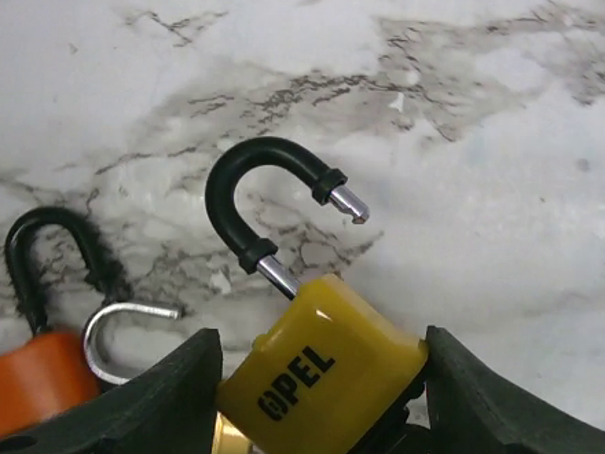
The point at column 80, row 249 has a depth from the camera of 19.0 centimetres.
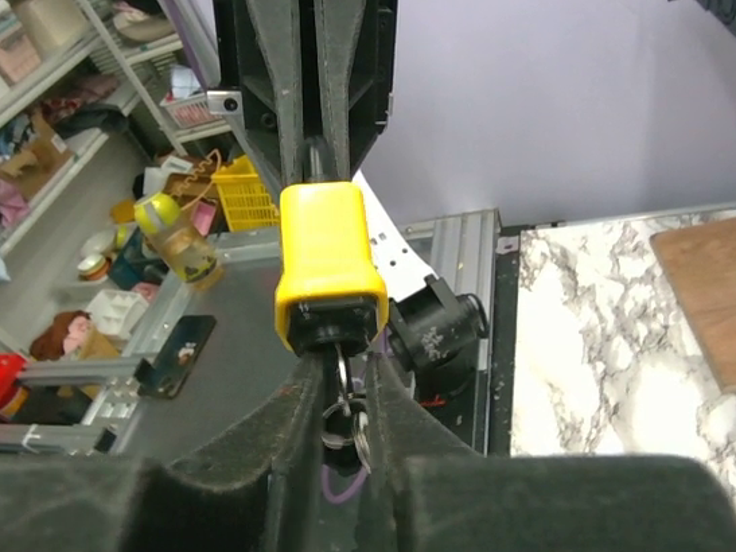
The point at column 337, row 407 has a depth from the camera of 14.0 centimetres.
